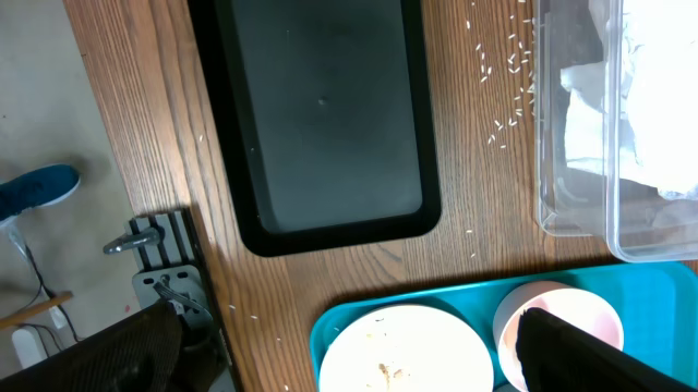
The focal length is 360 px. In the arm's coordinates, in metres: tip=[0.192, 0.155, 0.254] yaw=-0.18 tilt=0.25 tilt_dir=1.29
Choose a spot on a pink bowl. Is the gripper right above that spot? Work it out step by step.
Pink bowl: pixel (570, 303)
Where the gripper would land: (342, 176)
Gap right in the image ≈ 0.222 m
Gap up in the image ≈ -0.115 m
Image right, in the arm's axes = (cos(yaw), sin(yaw)) = (cos(-0.18), sin(-0.18)) = (0.984, -0.179)
Image up, in the arm's axes = (-sin(yaw), cos(yaw)) = (0.179, 0.984)
Move = gap right · image right + gap up · image up = 0.222 · (0.984, -0.179) + (-0.115) · (0.179, 0.984) = (0.198, -0.153) m
Target = tip + move = (0.192, 0.155) + (0.198, -0.153) = (0.390, 0.002) m
Length of the move = √(0.198² + (-0.153)²) = 0.250 m
Lined up (within 0.02 m)? 0.250 ≥ 0.02, so no
